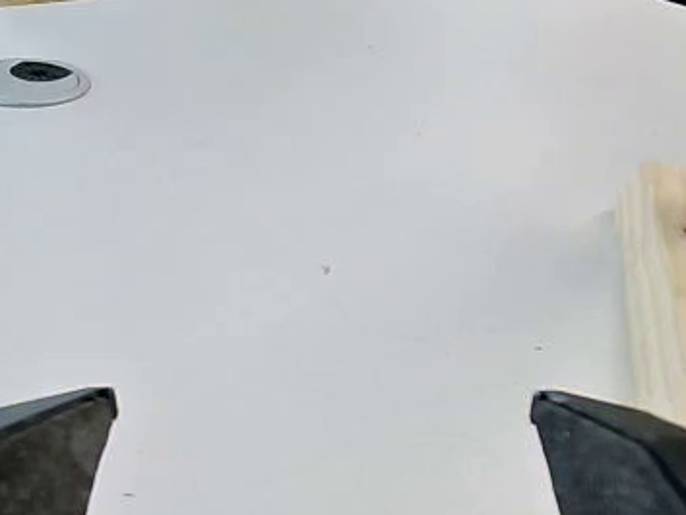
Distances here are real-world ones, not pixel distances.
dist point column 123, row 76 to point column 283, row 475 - 27 centimetres
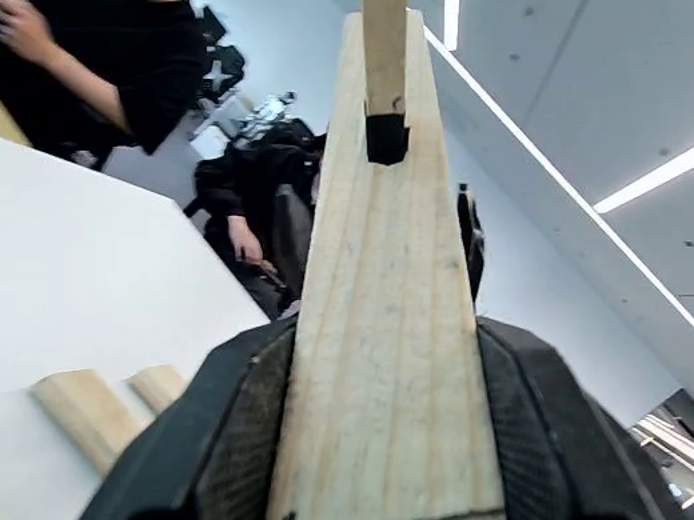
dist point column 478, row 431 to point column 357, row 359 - 3 centimetres
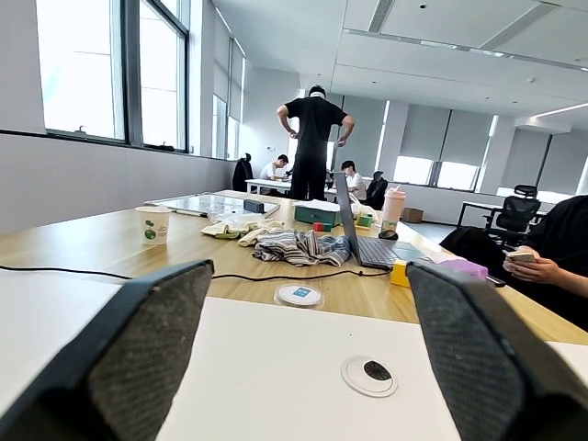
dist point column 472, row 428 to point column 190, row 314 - 8 centimetres
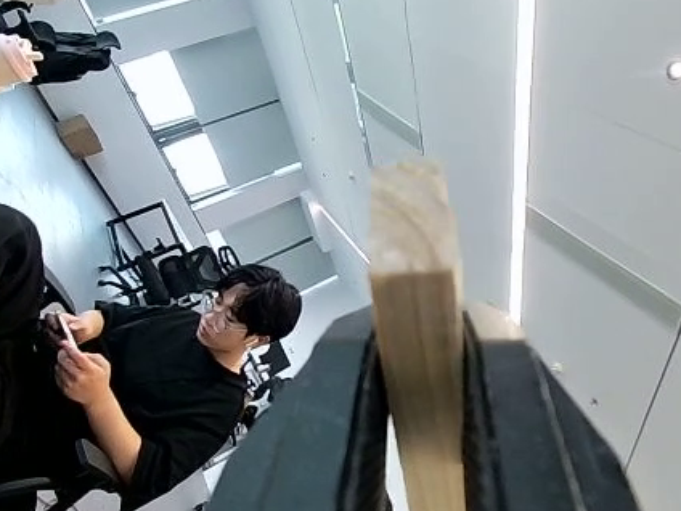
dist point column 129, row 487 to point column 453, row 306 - 119 centimetres
